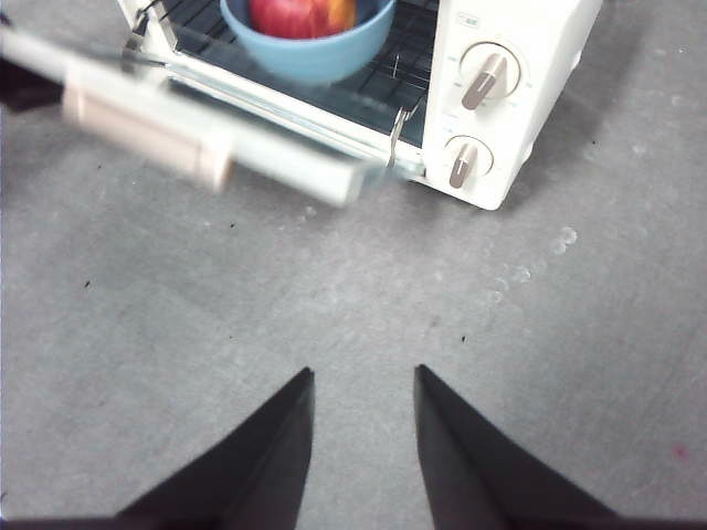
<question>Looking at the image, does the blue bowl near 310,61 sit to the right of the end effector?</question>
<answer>nope</answer>
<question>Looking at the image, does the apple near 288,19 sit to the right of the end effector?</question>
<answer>nope</answer>
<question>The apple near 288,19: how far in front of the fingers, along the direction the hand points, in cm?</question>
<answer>28.4 cm</answer>
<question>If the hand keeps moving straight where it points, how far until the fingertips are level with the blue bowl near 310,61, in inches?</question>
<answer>10.2 in</answer>
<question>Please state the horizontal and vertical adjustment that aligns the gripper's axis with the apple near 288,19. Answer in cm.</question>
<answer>left 5.2 cm, then up 10.5 cm</answer>
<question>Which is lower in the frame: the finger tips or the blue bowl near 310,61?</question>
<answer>the finger tips</answer>
